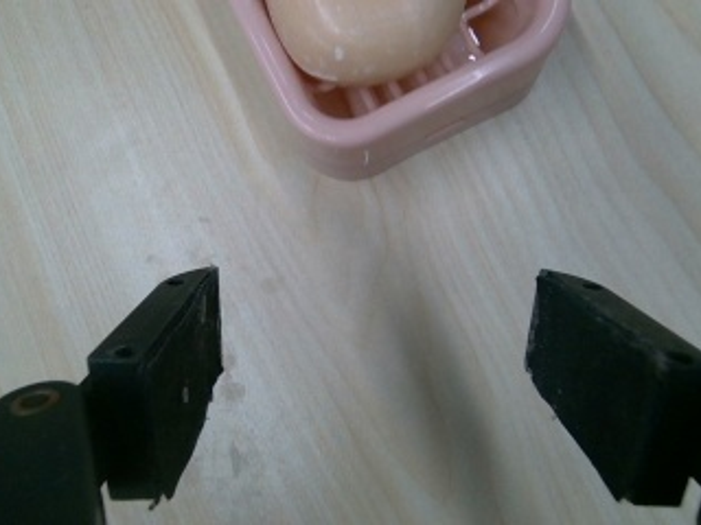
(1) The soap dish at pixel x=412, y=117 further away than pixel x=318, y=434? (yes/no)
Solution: No
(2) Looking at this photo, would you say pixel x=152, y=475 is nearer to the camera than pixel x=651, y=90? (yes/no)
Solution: Yes
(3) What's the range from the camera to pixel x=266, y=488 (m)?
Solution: 0.160 meters
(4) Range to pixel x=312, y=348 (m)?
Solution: 0.160 meters
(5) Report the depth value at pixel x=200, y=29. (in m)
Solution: 0.168 meters
